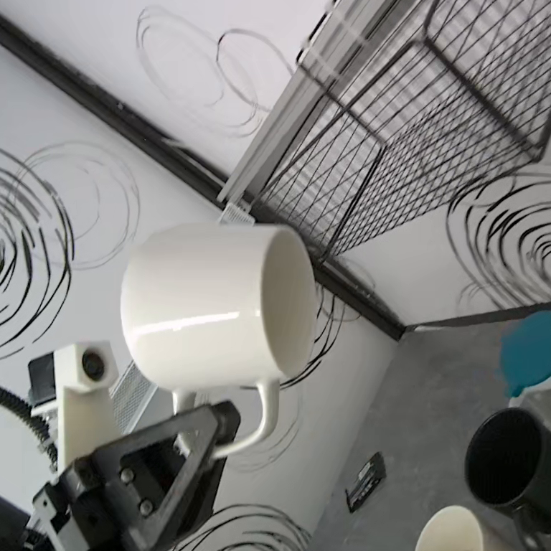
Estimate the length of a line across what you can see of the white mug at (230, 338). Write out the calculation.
Physical span: about 10.8 cm
Edge pixels: (122, 330), (312, 344)
Span in pixels = sqrt((312 - 122)^2 + (344 - 330)^2) = 191 px
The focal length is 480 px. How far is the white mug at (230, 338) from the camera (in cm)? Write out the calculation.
Distance = focal length * physical span / span in pixels = 480 * 10.8 / 191 = 27.1 cm
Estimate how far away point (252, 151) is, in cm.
65.8
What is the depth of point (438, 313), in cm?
88.7
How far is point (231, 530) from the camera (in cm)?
83.5
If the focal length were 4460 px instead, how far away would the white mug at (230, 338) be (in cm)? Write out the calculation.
Distance = focal length * physical span / span in pixels = 4460 * 10.8 / 191 = 252.2 cm
